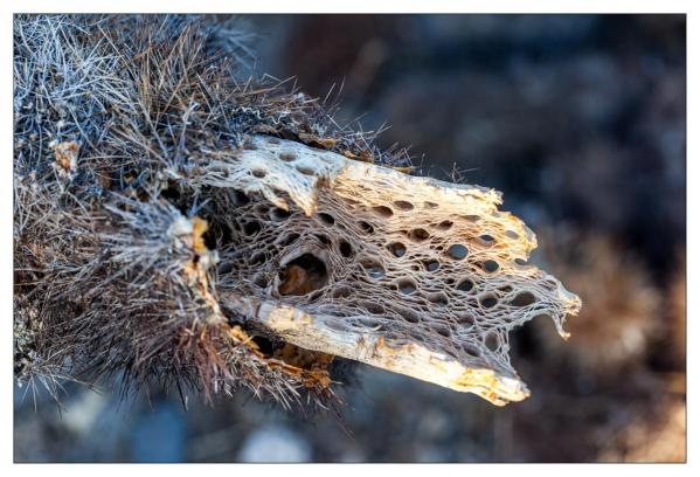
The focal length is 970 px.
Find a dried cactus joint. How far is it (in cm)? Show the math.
Position in the image: (237, 226)
Edge pixels: (18, 146), (565, 333)
Size in the image = sqrt((565 - 18)^2 + (333 - 146)^2) = 578 px
Real size ≈ 19.0 cm
Distance from the camera = focal length * real size / size in the image = 970 * 19.0 / 578 = 31.9 cm
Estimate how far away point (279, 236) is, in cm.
32.8
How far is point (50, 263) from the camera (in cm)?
31.8
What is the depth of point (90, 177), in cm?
30.6
